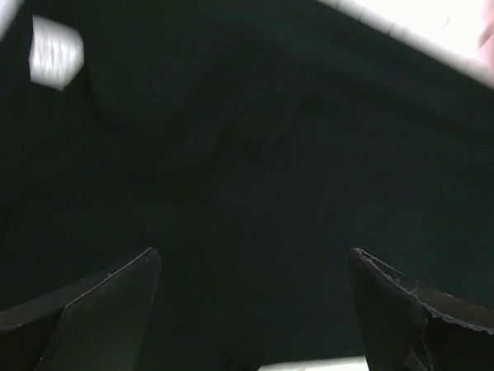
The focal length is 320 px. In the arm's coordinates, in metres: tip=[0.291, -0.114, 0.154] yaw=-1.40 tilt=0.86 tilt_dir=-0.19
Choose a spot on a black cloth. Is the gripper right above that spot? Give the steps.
Black cloth: pixel (251, 140)
Where the gripper would land: (195, 220)
Offset right in the picture ≈ 0.051 m
Offset up in the picture ≈ 0.072 m
Picture right, in the arm's axes = (cos(yaw), sin(yaw)) = (cos(-1.40), sin(-1.40)) = (0.170, -0.985)
Picture up, in the arm's axes = (-sin(yaw), cos(yaw)) = (0.985, 0.170)
Move = offset right * picture right + offset up * picture up = 0.051 * (0.170, -0.985) + 0.072 * (0.985, 0.170) = (0.080, -0.038) m
Goal = tip + move = (0.291, -0.114) + (0.080, -0.038) = (0.371, -0.152) m
Distance to move = sqrt(0.080^2 + (-0.038)^2) = 0.089 m
Lined up (within 0.02 m)? 0.089 >= 0.02, so no
